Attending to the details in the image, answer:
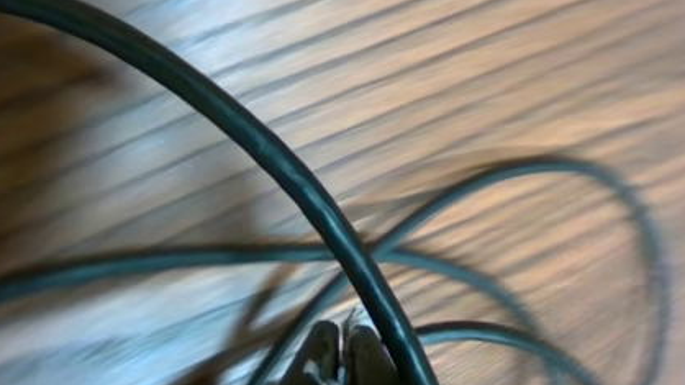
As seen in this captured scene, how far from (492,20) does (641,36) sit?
0.06m

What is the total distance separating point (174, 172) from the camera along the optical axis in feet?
0.33

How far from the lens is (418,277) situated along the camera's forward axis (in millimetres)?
138

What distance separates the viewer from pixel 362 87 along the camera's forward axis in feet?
0.38

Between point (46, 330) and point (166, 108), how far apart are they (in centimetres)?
4.5

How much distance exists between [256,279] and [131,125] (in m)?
0.04

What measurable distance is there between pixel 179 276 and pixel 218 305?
11 mm

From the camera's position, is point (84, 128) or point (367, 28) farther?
point (367, 28)

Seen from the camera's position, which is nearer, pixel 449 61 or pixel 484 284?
pixel 449 61

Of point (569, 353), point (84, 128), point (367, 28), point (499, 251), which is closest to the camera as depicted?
point (84, 128)

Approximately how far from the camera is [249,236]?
11.2cm

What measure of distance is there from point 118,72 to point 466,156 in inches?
3.28

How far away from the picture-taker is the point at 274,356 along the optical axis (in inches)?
4.86

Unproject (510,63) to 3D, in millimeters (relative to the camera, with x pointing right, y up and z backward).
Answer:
(43, 33, -134)

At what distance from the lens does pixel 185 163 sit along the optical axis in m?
0.10

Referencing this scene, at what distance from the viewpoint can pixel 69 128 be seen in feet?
0.30

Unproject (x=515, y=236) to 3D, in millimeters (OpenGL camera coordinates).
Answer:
(49, -12, -152)

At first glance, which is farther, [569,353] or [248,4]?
[569,353]

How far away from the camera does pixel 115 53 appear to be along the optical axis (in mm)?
84

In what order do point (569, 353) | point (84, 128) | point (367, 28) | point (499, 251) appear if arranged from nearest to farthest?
point (84, 128) < point (367, 28) < point (499, 251) < point (569, 353)

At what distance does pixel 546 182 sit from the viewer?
0.15 meters

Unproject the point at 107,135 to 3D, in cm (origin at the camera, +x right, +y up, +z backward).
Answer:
(-4.1, 1.0, -9.3)

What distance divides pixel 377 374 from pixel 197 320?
2.05 inches
